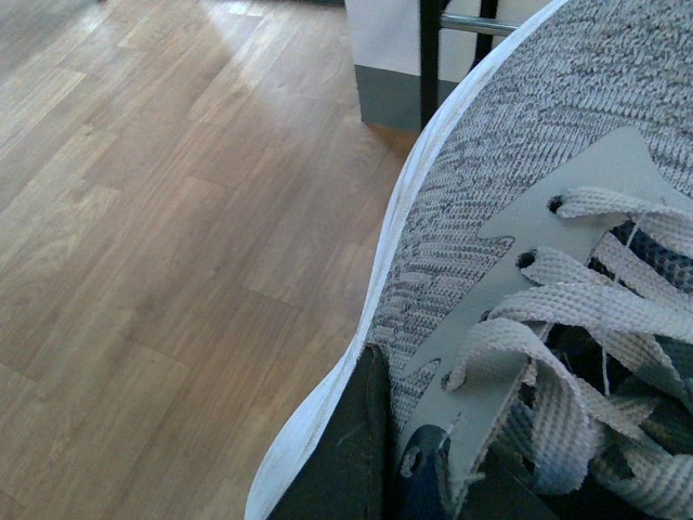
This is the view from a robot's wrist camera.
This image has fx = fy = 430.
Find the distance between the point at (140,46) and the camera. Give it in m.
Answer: ~1.054 m.
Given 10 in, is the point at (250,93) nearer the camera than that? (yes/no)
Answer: No.
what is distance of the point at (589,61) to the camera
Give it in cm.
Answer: ~9.7 cm.
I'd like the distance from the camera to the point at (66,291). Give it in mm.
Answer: ~734 mm.
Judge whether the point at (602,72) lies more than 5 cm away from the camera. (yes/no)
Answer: Yes.
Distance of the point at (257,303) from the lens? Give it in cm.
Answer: ~66.2 cm.
